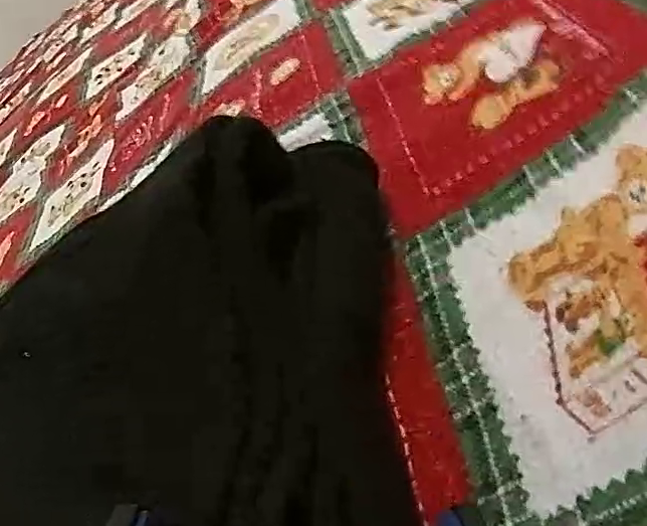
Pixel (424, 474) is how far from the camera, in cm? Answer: ~12.2 cm
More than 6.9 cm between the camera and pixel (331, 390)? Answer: Yes
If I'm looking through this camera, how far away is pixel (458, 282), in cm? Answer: ~14.6 cm
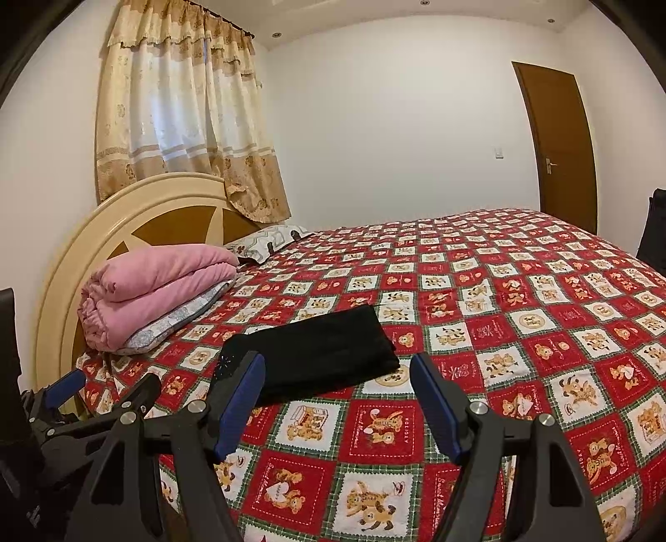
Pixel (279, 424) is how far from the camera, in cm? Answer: ~29.8 cm
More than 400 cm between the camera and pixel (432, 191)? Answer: No
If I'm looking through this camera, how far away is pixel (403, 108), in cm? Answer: ~180.8 cm
